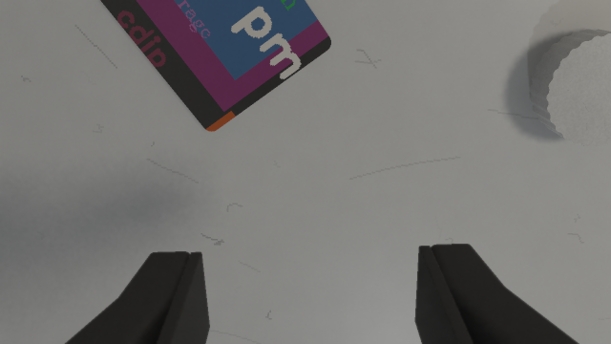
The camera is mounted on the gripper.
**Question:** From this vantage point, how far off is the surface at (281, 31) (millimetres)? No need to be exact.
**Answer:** ~185 millimetres

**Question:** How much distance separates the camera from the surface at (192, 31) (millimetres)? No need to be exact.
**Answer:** ~184 millimetres

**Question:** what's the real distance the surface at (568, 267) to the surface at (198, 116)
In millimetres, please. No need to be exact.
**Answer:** ~158 millimetres

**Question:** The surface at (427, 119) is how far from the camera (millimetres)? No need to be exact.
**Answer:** ~199 millimetres

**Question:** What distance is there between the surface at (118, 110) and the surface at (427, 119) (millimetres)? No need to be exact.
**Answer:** ~109 millimetres

